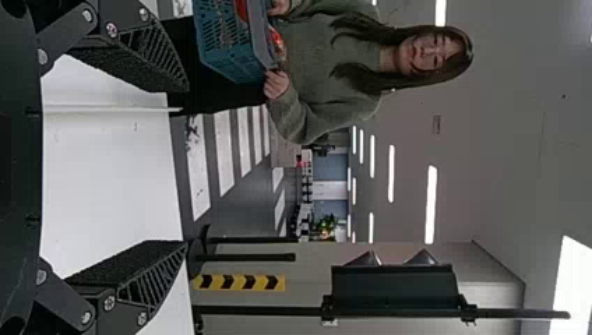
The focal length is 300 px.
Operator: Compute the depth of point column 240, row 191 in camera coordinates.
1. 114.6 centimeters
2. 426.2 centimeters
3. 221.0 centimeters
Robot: 2. 426.2 centimeters
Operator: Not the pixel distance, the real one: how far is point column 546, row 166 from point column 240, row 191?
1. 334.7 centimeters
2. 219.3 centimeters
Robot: 1. 334.7 centimeters
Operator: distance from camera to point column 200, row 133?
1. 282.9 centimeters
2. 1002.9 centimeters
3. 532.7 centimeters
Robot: 1. 282.9 centimeters
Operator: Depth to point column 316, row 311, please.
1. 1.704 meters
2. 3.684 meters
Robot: 1. 1.704 meters
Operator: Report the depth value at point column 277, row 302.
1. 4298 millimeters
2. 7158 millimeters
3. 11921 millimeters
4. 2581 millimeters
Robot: 4. 2581 millimeters
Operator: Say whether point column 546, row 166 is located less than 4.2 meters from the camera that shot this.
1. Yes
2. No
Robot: 1. Yes
